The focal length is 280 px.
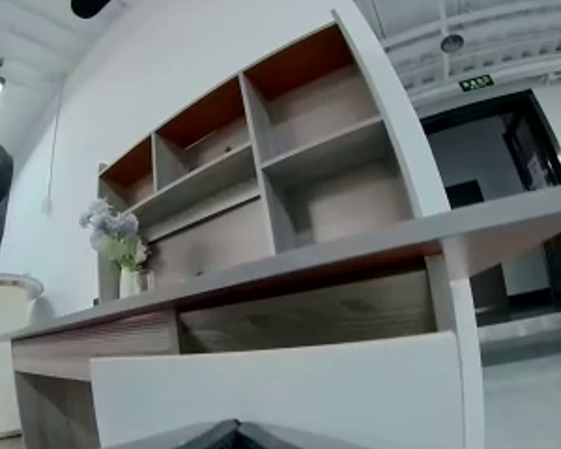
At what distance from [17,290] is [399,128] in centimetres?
162.8

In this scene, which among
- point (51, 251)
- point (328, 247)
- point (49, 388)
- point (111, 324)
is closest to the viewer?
point (328, 247)

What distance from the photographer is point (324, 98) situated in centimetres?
70.3

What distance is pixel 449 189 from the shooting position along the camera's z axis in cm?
321.7

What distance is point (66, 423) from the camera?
48.8 cm

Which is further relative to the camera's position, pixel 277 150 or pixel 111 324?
pixel 277 150

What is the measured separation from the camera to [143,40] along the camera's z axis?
1.336 meters

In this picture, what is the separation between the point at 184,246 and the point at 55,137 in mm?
1793

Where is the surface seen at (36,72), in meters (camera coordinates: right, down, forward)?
(-1.969, -1.406, 1.835)

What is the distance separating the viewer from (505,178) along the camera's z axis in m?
2.935

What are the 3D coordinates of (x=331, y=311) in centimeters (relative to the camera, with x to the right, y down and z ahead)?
(3.5, 5.7, 18.1)

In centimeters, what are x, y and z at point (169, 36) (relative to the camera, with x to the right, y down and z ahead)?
(-48.7, -89.7, 119.4)

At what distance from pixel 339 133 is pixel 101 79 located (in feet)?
5.531

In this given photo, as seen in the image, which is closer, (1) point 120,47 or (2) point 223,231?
(2) point 223,231

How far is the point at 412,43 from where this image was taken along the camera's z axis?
7.564 ft

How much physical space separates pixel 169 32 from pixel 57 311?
1.541 metres

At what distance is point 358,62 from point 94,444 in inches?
40.66

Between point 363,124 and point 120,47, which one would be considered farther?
point 120,47

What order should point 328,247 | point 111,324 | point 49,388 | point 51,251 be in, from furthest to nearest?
point 51,251
point 49,388
point 111,324
point 328,247

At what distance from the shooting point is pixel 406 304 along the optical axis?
0.529 feet

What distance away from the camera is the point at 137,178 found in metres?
0.965

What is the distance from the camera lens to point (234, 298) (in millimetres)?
209

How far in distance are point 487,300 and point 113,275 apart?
350.6cm
